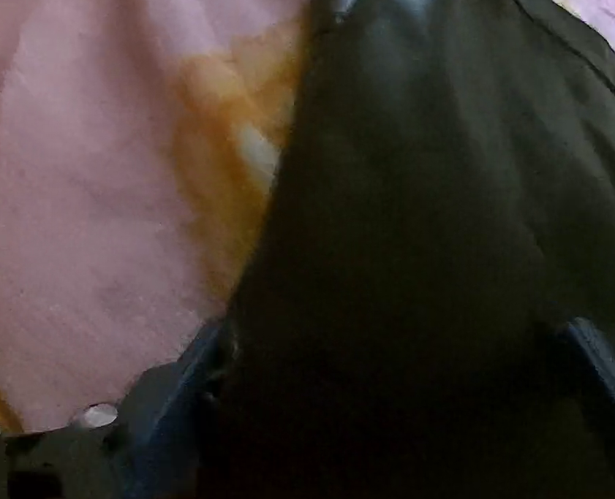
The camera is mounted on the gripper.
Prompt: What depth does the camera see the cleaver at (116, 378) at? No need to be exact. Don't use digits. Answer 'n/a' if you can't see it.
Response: n/a

